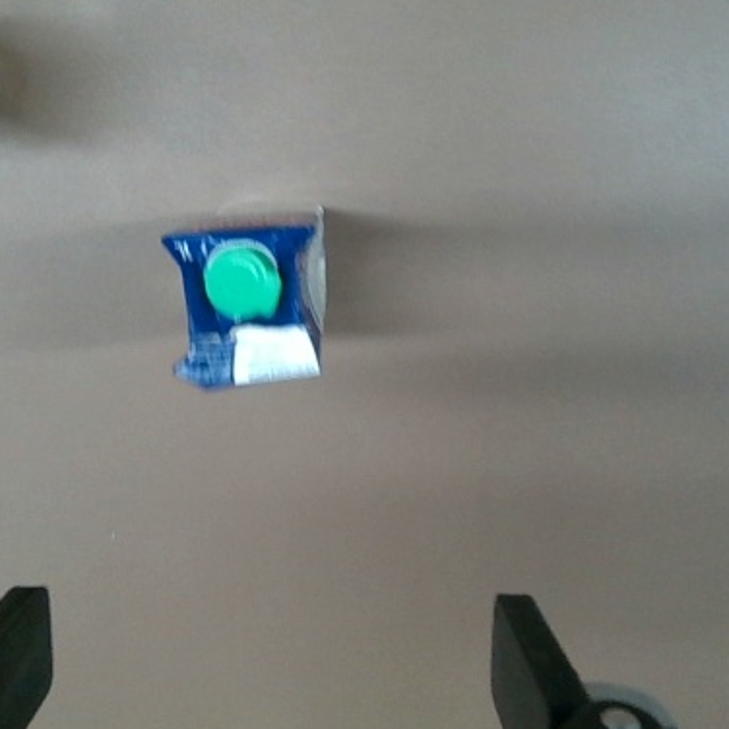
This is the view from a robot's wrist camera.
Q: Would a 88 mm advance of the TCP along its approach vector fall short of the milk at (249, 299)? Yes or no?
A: Yes
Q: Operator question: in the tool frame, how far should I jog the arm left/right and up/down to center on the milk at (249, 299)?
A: Left by 22 mm, up by 70 mm
